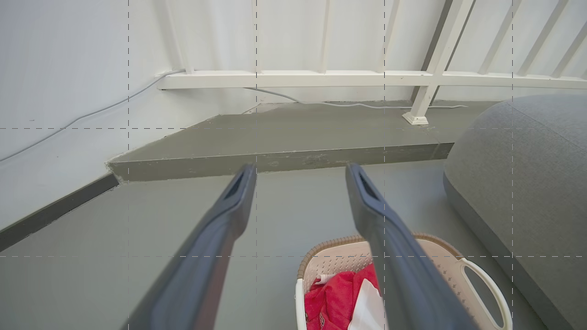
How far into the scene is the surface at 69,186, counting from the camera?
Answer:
~54.1cm
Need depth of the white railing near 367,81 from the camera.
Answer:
~70.6cm
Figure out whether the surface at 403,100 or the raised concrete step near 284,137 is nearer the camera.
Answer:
the raised concrete step near 284,137
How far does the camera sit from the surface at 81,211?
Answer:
~56.1cm
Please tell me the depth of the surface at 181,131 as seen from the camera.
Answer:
~73.5cm
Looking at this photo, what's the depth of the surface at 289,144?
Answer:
~70.2cm
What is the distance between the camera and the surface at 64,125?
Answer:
~48.0cm
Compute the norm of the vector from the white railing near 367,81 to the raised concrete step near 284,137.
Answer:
~31.8cm
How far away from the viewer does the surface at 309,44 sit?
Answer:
~86.3cm
